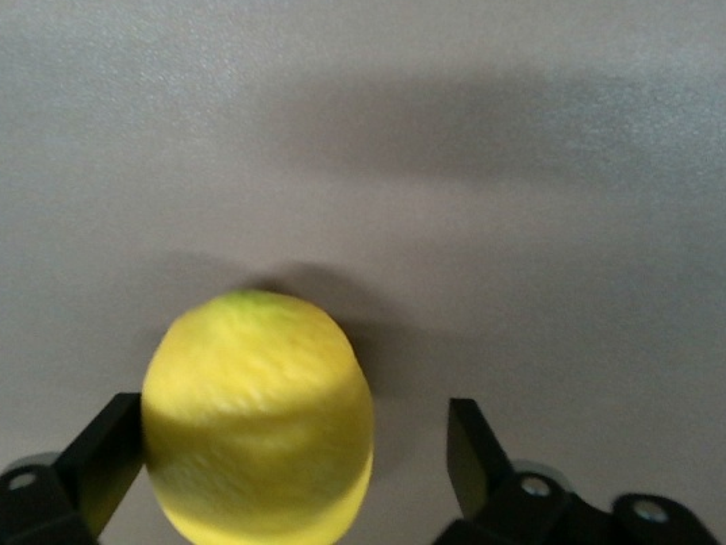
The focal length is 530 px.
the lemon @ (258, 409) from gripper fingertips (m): 0.048
